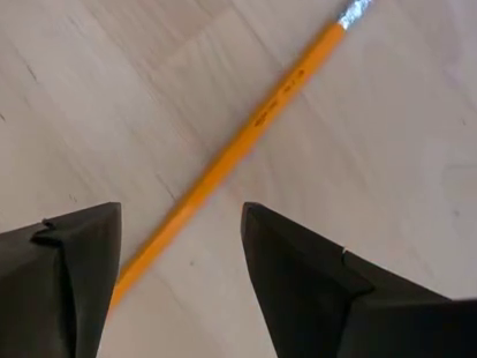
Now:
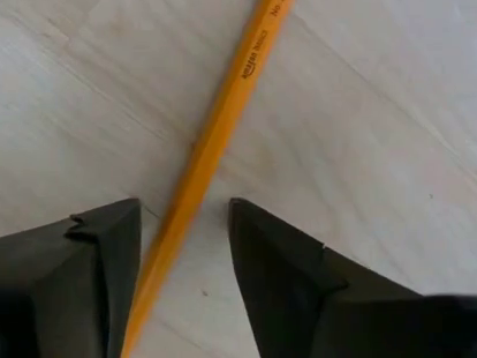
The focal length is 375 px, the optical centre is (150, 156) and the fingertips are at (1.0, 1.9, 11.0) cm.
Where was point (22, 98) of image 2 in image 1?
[112, 100]
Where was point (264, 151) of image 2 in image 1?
[257, 177]
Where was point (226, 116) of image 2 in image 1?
[237, 147]
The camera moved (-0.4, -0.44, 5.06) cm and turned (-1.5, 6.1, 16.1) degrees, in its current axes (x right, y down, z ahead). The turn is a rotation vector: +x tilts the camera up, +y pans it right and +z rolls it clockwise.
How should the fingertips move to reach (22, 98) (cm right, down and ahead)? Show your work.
Match in image 1: (112, 100)
Lens distortion: small
Without the rotation = (112, 100) rotated by (1.5, -6.1, -16.1) degrees = (55, 108)
Shift in x = 55 - 22 = 33 px
Pixels from centre = 55 - 150 = -95 px
Depth = (focal length * move right - pixels from centre * move ahead) / shift = (375 * (-0.4) - (-95) * 5.06) / 33 = (-150 - (-480.7)) / 33 = 330.7 / 33 = 10.0 cm
Right of the camera = (x - centre x) * depth / focal length = (22 - 150) * 10.0 / 375 = -3.4 cm
Down from the camera = (y - centre y) * depth / focal length = (98 - 156) * 10.0 / 375 = -1.5 cm
From the fingertips = (right, down, depth) - fingertips = (-3.4, -1.5, 10.0) - (1.0, 1.9, 11.0) = (-4.4, -3.4, -1.0) cm
Between the fingers? no
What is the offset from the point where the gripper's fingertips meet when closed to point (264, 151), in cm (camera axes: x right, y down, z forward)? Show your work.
Match in image 1: (257, 177)
Lens distortion: small
Without the rotation = (257, 177) rotated by (1.5, -6.1, -16.1) degrees = (216, 143)
Shift in x = 216 - 264 = -48 px
Pixels from centre = 216 - 150 = 66 px
Depth = (focal length * move right - pixels from centre * move ahead) / shift = (375 * (-0.4) - 66 * 5.06) / (-48) = (-150 - 333.96) / (-48) = -483.96 / (-48) = 10.1 cm
Right of the camera = (x - centre x) * depth / focal length = (264 - 150) * 10.1 / 375 = 3.1 cm
Down from the camera = (y - centre y) * depth / focal length = (151 - 156) * 10.1 / 375 = -0.1 cm
From the fingertips = (right, down, depth) - fingertips = (3.1, -0.1, 10.1) - (1.0, 1.9, 11.0) = (2.1, -2.0, -0.9) cm
Between the fingers? no
